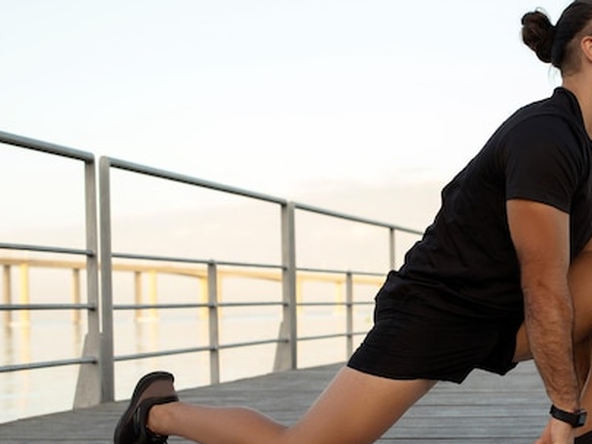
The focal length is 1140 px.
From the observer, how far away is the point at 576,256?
2.15 meters

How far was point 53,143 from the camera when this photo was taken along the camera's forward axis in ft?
11.9

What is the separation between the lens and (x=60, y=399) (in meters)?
8.00

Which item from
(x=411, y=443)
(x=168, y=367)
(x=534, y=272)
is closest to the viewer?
(x=534, y=272)

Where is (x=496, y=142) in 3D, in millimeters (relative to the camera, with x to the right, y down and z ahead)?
(341, -136, 1934)

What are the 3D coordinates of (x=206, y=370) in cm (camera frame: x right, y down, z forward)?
(-72, 121, 931)

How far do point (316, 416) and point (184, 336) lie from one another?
1309 centimetres

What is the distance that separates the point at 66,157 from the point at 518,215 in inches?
88.6

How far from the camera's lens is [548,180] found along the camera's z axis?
180cm

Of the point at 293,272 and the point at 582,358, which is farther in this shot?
the point at 293,272

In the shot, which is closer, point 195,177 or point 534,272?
point 534,272

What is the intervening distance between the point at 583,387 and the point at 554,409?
1.10 feet

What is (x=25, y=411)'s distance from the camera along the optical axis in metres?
7.18

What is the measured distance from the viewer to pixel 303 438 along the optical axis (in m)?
2.06

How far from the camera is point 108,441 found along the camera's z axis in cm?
283

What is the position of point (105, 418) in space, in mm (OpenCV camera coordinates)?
(-558, 578, 3376)

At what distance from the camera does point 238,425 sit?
2.18m

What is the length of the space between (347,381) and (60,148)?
1916 millimetres

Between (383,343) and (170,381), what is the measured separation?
0.52 metres

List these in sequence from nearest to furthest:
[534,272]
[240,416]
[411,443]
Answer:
[534,272], [240,416], [411,443]

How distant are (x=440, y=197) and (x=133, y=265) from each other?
3008mm

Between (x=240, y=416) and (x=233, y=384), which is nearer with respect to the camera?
(x=240, y=416)

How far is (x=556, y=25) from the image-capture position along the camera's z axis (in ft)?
6.88
